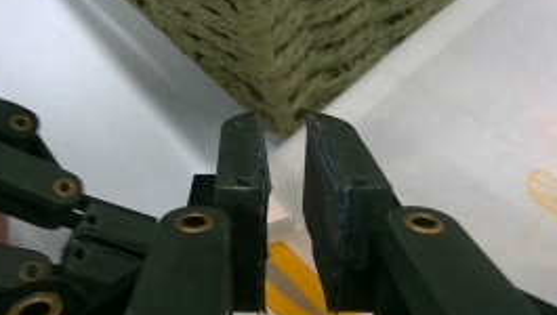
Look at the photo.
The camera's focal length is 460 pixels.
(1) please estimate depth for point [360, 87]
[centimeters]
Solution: 16.4 centimeters
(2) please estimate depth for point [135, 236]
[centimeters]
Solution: 12.3 centimeters
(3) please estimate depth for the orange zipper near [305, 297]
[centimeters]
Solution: 12.2 centimeters
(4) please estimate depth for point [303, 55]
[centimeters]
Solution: 14.0 centimeters
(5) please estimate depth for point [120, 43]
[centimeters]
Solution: 21.5 centimeters
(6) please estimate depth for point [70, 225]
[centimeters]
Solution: 12.2 centimeters
